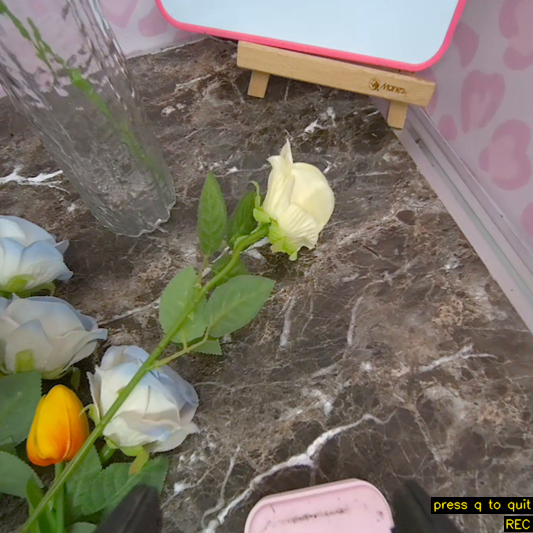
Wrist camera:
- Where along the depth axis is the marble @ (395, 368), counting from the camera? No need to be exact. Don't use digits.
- eleven inches
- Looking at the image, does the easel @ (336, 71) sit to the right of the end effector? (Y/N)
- Y
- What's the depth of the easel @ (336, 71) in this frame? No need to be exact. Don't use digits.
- thirteen inches
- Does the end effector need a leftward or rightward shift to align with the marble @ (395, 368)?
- right
